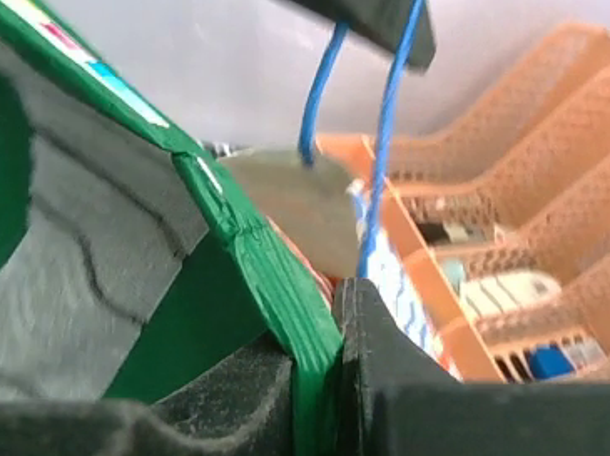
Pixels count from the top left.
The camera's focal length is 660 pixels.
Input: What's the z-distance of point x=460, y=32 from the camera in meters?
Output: 0.742 metres
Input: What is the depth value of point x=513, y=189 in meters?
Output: 0.767 metres
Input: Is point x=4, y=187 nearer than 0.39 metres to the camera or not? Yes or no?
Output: Yes
